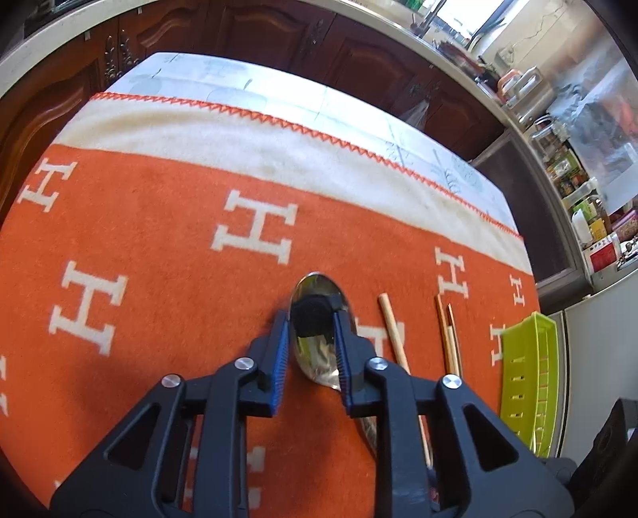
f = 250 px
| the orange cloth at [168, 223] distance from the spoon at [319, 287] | 0.094 m. |
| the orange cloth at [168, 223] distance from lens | 0.125 m. |
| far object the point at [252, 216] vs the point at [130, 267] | The point at [252, 216]. |
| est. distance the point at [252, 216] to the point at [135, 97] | 0.178 m. |
